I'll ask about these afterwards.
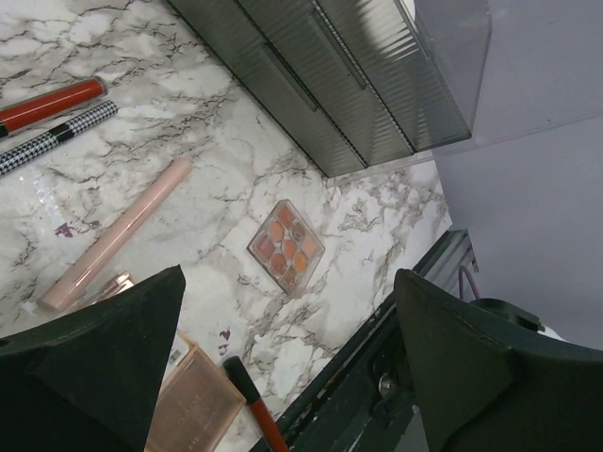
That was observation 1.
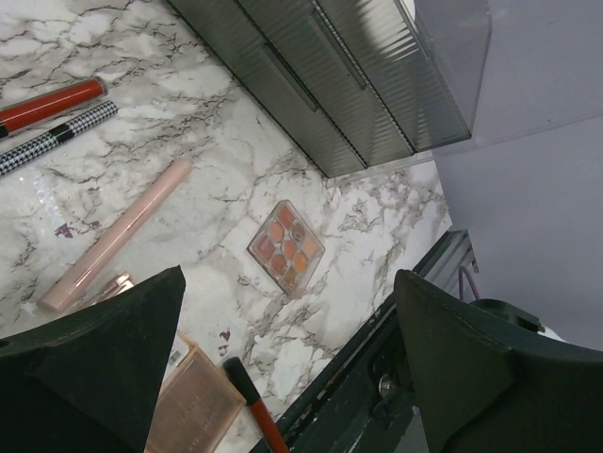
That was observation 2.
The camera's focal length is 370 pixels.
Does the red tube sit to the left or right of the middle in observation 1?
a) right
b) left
b) left
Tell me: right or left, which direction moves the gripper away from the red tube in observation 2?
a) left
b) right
b) right
